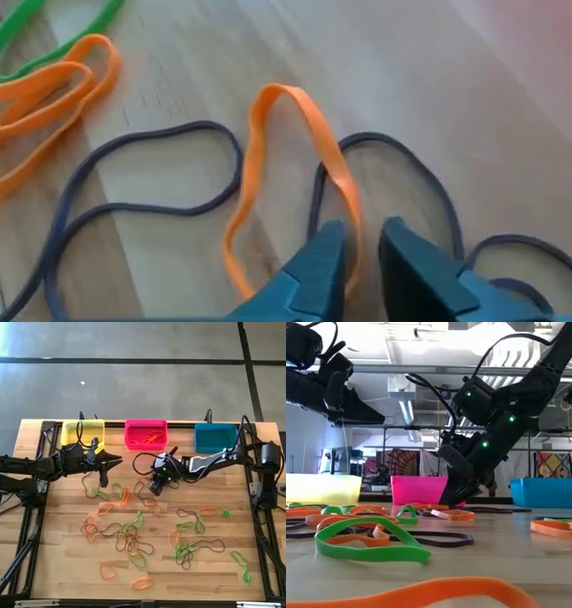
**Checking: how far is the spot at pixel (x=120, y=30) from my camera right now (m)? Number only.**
0.162

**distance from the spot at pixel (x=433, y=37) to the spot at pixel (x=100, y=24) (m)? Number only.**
0.128

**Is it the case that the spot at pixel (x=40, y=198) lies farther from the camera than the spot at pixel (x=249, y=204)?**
yes

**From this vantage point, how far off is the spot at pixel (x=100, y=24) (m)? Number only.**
0.164

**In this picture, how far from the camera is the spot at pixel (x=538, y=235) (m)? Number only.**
0.098

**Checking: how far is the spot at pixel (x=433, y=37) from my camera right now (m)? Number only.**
0.126

